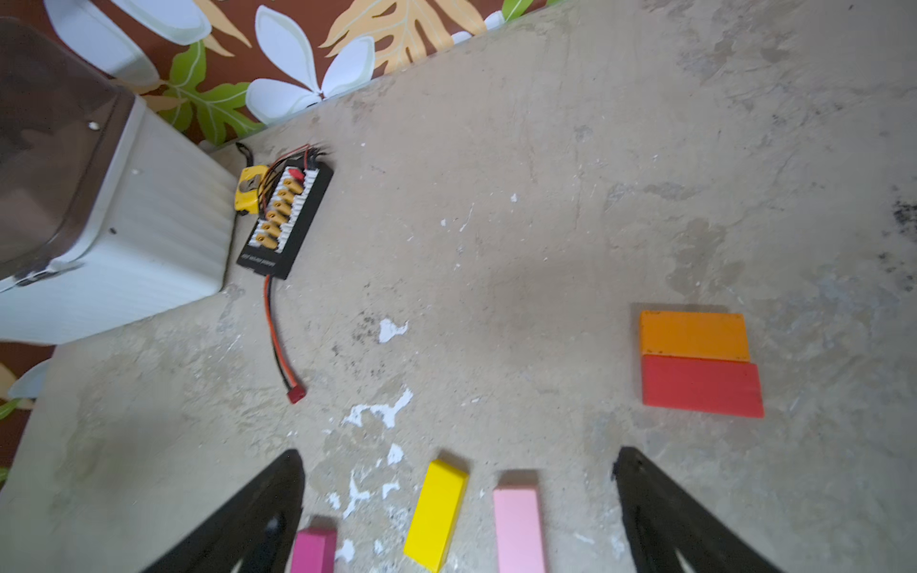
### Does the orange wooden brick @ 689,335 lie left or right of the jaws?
Right, as far as I can tell.

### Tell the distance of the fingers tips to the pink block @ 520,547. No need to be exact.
Approximately 16 cm.

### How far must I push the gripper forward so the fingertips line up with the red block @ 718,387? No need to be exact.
8 cm forward.

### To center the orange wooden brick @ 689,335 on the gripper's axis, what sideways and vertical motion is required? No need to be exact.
You'd move 15 cm right and 3 cm down.

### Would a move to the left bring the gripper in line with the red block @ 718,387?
No

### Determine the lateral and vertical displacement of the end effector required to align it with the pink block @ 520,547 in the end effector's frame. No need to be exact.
You'd move 4 cm right and 15 cm down.

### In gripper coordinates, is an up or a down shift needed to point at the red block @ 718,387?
Move the gripper down.

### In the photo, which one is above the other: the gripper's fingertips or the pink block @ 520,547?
In the photo, the gripper's fingertips are above the pink block @ 520,547.

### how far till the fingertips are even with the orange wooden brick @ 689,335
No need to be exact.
11 cm.

